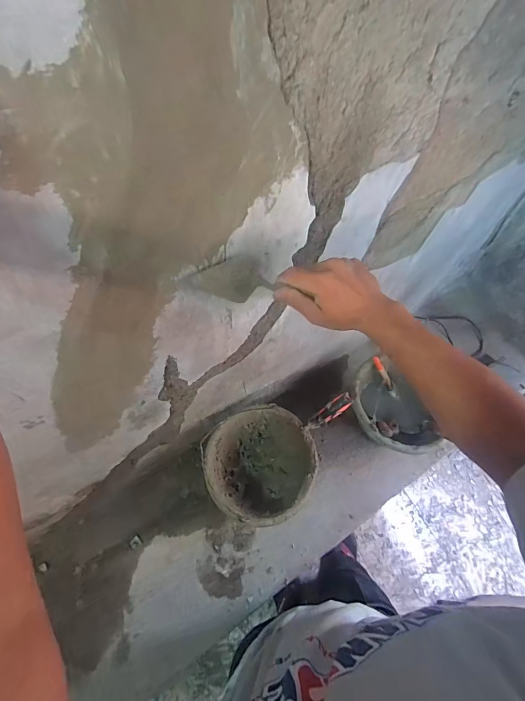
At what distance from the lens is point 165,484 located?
90.7cm

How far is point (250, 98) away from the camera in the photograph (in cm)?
31.4

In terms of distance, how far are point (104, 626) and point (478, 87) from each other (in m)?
1.217

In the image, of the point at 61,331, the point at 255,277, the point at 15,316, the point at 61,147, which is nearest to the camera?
the point at 61,147

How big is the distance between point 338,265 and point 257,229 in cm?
11.5

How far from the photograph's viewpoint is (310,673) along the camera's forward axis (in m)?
0.295

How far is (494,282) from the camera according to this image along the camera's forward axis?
1.112 metres

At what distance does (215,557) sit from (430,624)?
2.209 feet

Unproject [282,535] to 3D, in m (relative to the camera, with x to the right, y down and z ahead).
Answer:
(0.049, 0.454, 0.858)

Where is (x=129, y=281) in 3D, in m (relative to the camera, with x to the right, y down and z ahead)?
(-0.153, -0.080, 0.402)

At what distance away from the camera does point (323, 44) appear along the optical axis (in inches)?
12.39

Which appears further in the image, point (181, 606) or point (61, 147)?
point (181, 606)

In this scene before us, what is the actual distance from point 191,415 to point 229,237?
48.3cm

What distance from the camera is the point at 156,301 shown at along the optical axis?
17.75 inches

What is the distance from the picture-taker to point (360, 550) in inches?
53.34

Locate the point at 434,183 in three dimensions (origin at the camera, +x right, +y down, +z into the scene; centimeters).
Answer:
(31.2, -30.4, 63.4)

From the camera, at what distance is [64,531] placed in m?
0.833

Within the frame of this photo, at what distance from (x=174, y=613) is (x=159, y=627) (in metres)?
0.039

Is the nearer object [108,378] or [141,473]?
[108,378]

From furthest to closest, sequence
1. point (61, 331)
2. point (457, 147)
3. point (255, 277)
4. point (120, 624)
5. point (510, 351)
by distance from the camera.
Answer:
point (510, 351) → point (120, 624) → point (457, 147) → point (255, 277) → point (61, 331)

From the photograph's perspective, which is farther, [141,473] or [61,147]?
[141,473]

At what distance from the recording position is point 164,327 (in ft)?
1.638

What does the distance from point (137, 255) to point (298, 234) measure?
0.763 ft
